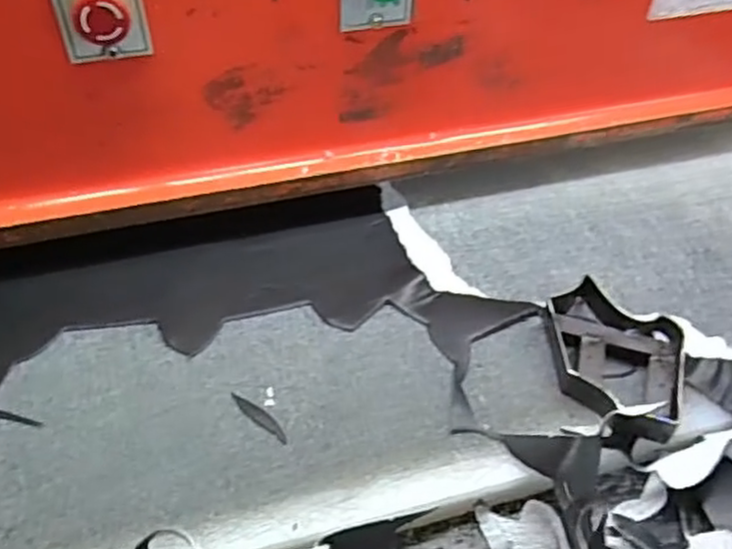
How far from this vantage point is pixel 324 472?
0.506 meters

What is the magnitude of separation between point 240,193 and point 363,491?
0.287 m

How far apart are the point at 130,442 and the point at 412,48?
1.306ft

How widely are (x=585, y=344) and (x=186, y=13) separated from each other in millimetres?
409

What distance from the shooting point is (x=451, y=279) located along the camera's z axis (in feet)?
2.084

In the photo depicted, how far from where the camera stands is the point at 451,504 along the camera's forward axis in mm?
503

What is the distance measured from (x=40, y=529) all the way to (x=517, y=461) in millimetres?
338

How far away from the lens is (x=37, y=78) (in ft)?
1.704

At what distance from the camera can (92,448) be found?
0.515 m

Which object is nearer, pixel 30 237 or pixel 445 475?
pixel 445 475

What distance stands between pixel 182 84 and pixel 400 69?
19.0 centimetres

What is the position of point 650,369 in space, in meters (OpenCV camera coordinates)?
(0.232, 0.078, 0.562)

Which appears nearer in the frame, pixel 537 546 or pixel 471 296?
pixel 537 546

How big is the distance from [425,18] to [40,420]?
1.469 ft

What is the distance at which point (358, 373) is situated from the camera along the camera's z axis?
568 mm

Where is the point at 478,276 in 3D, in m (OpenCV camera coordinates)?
(0.106, 0.002, 0.650)

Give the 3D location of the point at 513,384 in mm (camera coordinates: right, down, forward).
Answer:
(121, 90, 566)

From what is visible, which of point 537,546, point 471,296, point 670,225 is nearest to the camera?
point 537,546

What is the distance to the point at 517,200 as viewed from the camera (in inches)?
28.60

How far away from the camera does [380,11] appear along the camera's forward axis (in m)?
0.561

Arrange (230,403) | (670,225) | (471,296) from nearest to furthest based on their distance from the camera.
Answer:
(230,403) → (471,296) → (670,225)

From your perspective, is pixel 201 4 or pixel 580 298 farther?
pixel 580 298

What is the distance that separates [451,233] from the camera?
0.686m
